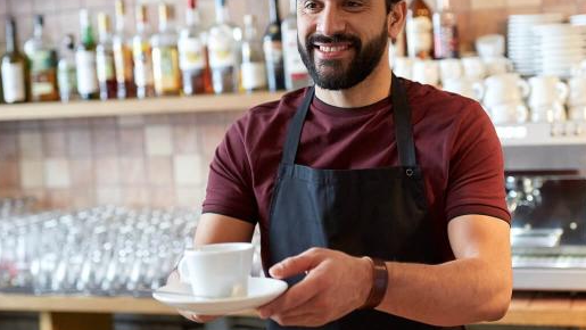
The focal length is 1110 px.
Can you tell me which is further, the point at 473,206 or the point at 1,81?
the point at 1,81

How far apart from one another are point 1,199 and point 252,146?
92.4 inches

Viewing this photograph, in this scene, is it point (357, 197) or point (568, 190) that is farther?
point (568, 190)

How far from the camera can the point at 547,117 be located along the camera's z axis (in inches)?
124

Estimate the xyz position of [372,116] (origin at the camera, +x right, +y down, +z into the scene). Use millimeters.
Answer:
(161, -98, 2244)

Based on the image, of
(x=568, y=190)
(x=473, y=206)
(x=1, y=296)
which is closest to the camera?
(x=473, y=206)

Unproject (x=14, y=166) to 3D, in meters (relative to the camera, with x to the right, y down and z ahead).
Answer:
(-1.11, 0.01, 4.43)

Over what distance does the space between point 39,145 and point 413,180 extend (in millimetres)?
2545

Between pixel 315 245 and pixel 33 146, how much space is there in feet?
8.00

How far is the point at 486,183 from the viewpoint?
210 cm

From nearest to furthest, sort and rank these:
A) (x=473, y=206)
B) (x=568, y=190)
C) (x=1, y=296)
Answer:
(x=473, y=206), (x=568, y=190), (x=1, y=296)

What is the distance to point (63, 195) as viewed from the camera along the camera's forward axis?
14.3 ft

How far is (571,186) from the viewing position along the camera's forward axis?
10.3 feet

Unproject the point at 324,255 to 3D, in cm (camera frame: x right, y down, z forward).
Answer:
(5, 15, 178)

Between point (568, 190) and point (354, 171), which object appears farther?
point (568, 190)

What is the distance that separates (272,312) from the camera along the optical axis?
176cm

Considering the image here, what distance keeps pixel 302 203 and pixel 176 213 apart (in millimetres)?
1695

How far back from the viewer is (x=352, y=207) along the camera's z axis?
2.20 metres

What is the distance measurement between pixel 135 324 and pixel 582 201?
177cm

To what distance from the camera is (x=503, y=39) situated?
11.7 feet

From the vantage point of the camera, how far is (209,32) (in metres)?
3.89

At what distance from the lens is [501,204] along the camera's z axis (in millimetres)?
2091

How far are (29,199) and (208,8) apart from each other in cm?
104
